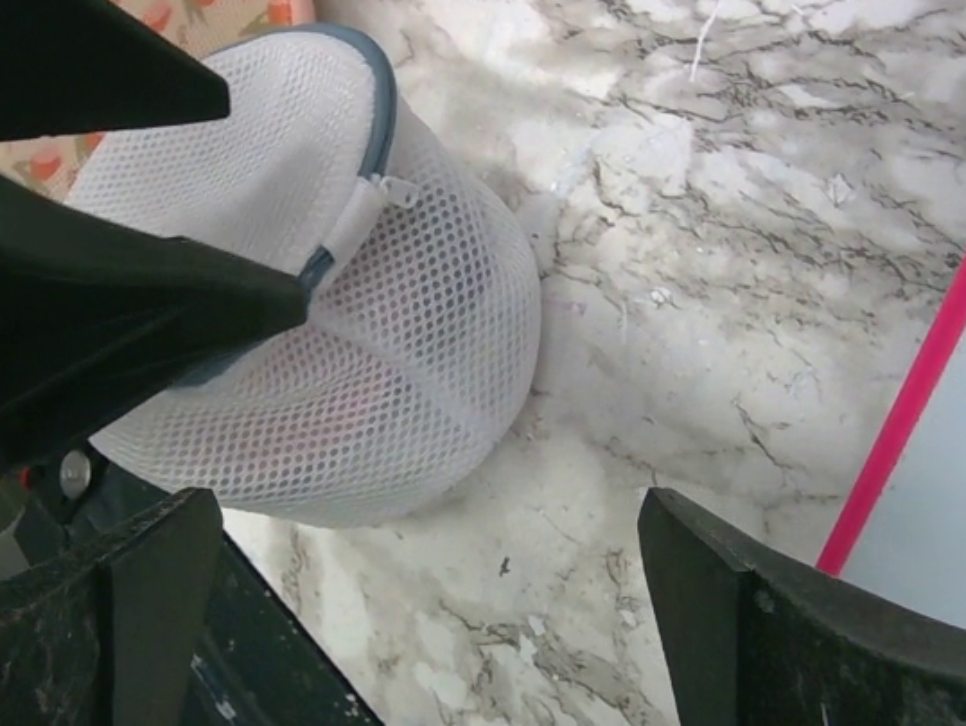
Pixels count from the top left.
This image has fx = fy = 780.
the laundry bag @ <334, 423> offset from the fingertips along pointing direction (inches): 2.8
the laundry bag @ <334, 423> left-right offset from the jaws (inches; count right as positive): -1.2
